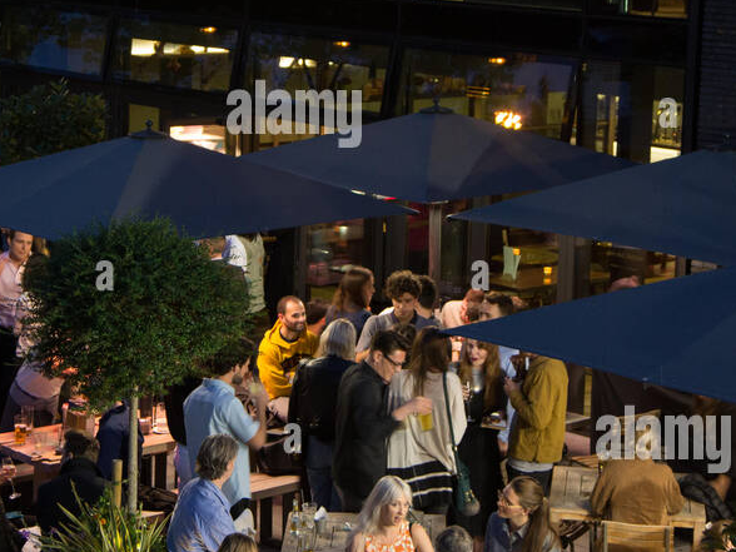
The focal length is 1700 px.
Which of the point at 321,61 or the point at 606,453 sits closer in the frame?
the point at 606,453

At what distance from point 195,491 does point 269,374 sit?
4045 mm

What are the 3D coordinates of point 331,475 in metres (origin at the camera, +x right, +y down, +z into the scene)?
(-0.24, 1.26, 10.94)

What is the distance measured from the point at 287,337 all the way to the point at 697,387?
16.5 ft

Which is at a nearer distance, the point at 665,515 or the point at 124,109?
the point at 665,515

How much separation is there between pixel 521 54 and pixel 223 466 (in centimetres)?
878

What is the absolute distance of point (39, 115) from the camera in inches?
652

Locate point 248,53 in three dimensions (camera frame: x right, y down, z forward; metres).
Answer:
(-1.35, -2.52, 19.11)

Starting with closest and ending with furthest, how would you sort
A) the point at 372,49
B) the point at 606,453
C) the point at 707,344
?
the point at 707,344
the point at 606,453
the point at 372,49

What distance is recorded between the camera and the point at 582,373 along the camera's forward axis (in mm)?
15808

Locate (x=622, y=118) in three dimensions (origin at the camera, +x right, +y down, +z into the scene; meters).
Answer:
(2.34, -1.45, 15.71)

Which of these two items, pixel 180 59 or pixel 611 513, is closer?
pixel 611 513

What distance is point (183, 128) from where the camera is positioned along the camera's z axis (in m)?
19.8

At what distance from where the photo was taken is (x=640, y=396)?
11843 millimetres

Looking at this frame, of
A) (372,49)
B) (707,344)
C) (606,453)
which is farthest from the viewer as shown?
(372,49)

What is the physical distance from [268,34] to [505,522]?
10512mm

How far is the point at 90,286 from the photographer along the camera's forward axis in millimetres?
8965

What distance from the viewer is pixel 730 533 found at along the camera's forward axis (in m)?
6.51

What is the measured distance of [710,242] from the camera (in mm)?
11287

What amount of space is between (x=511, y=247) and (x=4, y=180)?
5.61 meters

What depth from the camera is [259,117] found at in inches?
751

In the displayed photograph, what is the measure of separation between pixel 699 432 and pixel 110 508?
164 inches

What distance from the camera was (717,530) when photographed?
28.2ft
